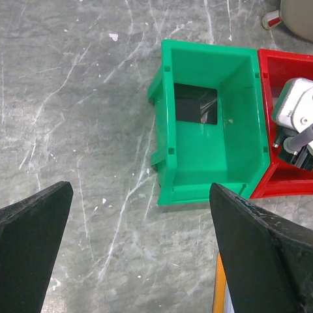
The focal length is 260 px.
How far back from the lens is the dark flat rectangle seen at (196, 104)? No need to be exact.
~362mm
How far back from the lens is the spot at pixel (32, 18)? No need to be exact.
~325mm
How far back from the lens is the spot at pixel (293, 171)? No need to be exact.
~369mm
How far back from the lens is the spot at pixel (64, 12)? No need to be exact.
~337mm
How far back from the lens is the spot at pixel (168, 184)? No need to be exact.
~278mm
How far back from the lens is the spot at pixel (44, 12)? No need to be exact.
~330mm
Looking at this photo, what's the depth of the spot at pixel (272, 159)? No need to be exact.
~290mm
